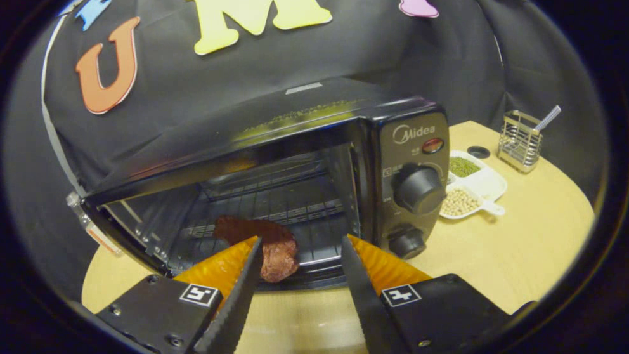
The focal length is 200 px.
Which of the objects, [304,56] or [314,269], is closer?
[314,269]

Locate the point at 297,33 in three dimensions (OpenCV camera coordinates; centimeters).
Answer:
(-3.7, -39.7, 37.7)

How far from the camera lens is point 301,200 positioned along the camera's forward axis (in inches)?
11.60

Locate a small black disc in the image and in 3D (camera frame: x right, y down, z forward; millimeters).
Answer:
(478,151), at (360, -51, 333)

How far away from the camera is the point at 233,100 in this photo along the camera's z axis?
426 mm

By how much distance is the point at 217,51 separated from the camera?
0.364 meters

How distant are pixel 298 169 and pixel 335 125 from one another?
0.267 metres

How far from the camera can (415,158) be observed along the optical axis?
0.111m

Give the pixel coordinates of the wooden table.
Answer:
(515,252)

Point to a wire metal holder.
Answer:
[518, 141]

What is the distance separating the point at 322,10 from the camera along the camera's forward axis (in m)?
0.346

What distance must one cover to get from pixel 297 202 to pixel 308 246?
0.090m

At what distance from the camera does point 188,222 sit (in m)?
0.269

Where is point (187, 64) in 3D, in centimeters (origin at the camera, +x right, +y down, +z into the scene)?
(-31.9, -31.6, 35.8)

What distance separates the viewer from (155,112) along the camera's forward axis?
15.18 inches

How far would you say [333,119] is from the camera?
0.107 meters

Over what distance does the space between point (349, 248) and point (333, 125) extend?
0.307ft

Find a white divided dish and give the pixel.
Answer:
[487, 182]

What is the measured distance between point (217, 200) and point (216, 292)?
285mm

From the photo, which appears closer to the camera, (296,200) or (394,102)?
(394,102)

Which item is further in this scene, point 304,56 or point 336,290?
point 304,56

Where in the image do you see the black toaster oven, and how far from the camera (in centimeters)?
(300, 182), 33.5 centimeters
